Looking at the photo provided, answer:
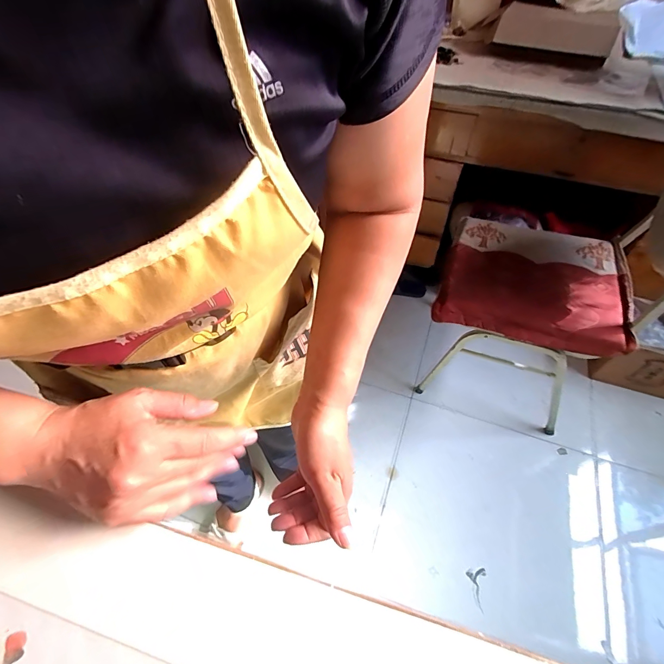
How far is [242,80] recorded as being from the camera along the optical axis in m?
0.130

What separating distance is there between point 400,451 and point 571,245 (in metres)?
0.824

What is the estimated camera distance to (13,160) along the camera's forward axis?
13.5 centimetres

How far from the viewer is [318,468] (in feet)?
1.000

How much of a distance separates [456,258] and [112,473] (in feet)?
3.212

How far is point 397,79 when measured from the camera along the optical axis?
202mm

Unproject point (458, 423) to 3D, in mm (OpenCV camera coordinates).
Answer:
(441, 317, 1245)

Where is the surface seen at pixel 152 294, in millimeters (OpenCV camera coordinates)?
(-85, -18, 169)

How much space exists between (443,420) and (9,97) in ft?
4.248

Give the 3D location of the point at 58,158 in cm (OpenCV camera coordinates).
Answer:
(-10.7, -6.8, 14.0)

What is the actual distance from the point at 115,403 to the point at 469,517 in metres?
1.120

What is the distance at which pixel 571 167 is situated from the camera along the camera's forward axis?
109.3cm

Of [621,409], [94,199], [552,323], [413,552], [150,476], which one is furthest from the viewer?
[621,409]

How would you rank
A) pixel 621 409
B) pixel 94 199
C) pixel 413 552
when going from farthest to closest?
pixel 621 409
pixel 413 552
pixel 94 199

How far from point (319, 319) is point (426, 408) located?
1025 millimetres

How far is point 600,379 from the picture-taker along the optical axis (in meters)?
1.306

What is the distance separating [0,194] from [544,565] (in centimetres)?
135.4

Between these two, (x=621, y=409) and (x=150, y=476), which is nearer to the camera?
(x=150, y=476)

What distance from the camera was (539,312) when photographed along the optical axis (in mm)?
913

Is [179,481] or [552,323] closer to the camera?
[179,481]

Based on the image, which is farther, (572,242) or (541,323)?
(572,242)

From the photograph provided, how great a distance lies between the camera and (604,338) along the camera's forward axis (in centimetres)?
81.3

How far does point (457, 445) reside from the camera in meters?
1.196
